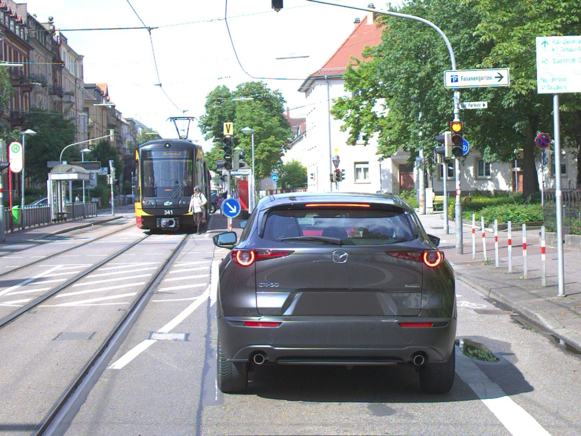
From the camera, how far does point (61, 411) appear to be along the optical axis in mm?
8684

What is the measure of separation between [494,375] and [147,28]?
22.4 meters

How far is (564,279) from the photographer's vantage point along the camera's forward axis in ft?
66.0

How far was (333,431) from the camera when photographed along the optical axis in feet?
26.4

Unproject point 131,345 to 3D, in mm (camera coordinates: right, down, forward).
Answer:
(-1565, 1246, 12306)

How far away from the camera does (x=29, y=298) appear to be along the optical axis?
18275mm

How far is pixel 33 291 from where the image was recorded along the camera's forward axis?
19375mm

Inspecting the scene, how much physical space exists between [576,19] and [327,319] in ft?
90.7

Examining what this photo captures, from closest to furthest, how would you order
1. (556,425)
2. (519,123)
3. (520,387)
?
(556,425) < (520,387) < (519,123)

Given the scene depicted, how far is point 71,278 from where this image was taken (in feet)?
72.9

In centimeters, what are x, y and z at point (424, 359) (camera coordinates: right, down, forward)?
(96, 101, 890)

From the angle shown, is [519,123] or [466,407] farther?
[519,123]

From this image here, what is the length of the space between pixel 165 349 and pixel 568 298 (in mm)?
6774

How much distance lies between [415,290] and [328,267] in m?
0.65

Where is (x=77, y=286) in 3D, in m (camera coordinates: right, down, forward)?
(-3.53, 1.13, 20.74)

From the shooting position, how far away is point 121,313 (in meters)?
15.7

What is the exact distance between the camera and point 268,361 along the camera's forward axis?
28.6ft

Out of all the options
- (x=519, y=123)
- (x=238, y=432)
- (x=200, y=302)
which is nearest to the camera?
(x=238, y=432)

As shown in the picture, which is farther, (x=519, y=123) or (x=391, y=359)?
(x=519, y=123)

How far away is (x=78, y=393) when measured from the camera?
9.47 meters

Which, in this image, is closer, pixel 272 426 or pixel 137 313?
pixel 272 426

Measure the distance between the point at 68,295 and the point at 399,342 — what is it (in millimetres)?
10688

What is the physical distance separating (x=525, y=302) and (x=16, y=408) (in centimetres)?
977
